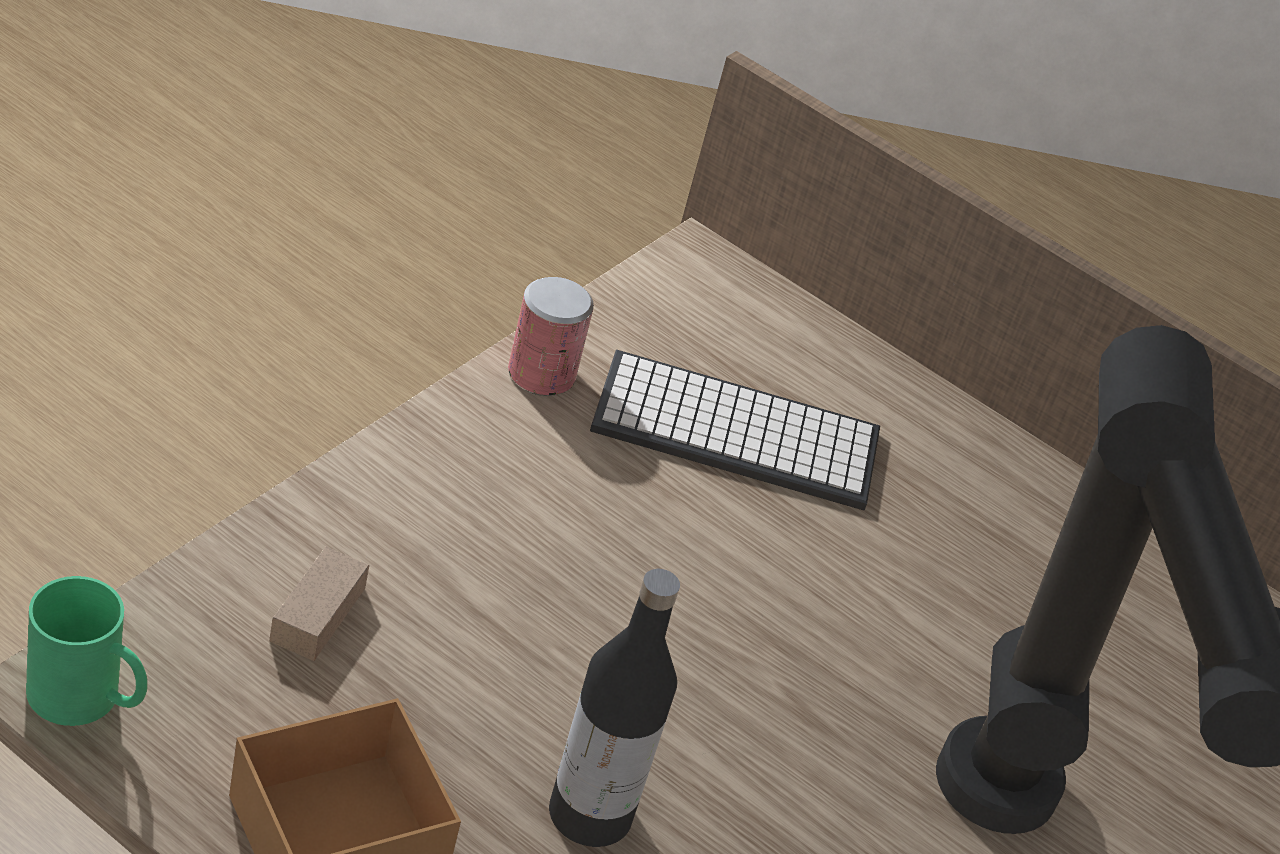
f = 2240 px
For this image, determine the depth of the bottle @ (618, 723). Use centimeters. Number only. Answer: 185
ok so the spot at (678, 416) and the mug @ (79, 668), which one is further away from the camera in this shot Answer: spot at (678, 416)
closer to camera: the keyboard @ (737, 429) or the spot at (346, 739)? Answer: spot at (346, 739)
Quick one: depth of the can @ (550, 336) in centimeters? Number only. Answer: 233
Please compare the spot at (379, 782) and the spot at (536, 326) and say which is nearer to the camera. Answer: spot at (379, 782)
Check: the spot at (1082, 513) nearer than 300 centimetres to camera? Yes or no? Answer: yes
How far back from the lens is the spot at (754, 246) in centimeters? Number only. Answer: 264
